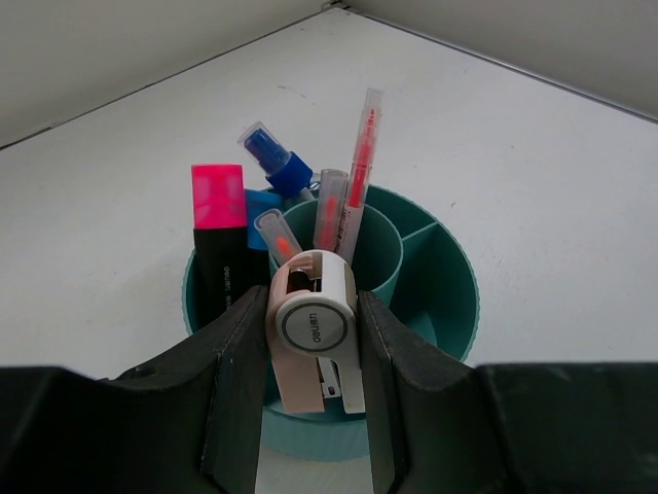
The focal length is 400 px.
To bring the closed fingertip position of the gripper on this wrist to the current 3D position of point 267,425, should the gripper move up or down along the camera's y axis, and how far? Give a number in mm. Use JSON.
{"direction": "down", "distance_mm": 60}

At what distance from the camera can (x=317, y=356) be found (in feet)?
0.436

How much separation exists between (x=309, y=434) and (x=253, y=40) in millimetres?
586

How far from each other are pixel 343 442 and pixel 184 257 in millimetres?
204

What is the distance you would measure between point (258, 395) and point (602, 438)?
0.327ft

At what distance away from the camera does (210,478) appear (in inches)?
3.06

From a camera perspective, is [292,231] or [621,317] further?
[621,317]

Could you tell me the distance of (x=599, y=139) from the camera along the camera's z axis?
1.531ft

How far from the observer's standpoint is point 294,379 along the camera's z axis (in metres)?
0.142

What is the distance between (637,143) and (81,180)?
23.70 inches

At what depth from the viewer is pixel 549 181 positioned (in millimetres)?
410

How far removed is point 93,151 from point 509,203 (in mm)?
413

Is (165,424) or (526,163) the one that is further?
(526,163)

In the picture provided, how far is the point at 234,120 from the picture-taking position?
44.5cm

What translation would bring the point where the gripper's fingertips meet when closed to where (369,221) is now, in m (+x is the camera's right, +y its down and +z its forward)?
(0.025, -0.032, 0.055)

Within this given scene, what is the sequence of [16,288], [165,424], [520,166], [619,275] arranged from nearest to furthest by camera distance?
[165,424] < [16,288] < [619,275] < [520,166]

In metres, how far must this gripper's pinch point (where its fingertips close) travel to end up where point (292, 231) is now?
0.060

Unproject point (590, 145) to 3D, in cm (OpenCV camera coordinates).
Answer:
(29.7, -12.3, 45.8)

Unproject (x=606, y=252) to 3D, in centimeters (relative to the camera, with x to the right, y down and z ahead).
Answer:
(24.2, 0.0, 35.2)

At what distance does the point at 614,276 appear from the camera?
33.5 cm

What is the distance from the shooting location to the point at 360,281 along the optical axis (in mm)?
222

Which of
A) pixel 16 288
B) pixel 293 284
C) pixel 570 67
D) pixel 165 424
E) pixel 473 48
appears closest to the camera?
pixel 165 424

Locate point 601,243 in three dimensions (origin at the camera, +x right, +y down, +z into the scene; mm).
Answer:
(243, -8, 358)

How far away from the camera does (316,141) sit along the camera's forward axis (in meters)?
0.429

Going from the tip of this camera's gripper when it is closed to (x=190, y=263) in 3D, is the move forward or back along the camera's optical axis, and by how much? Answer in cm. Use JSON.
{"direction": "forward", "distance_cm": 5.2}

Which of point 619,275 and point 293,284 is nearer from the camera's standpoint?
point 293,284

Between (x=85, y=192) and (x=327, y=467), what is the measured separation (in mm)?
311
